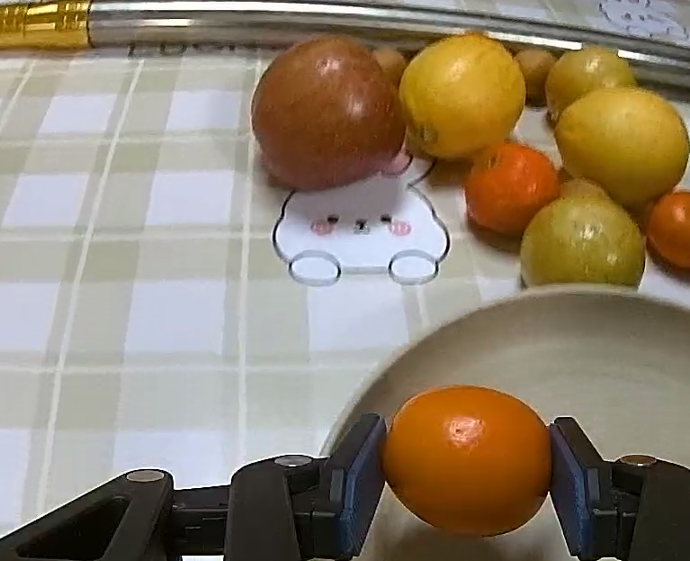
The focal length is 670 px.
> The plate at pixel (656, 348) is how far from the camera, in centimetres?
22.2 centimetres
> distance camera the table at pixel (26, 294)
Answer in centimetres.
23.8 centimetres
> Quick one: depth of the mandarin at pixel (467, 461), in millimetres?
125 millimetres
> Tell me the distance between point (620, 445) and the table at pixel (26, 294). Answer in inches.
8.8 inches
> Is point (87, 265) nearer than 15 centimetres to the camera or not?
nope
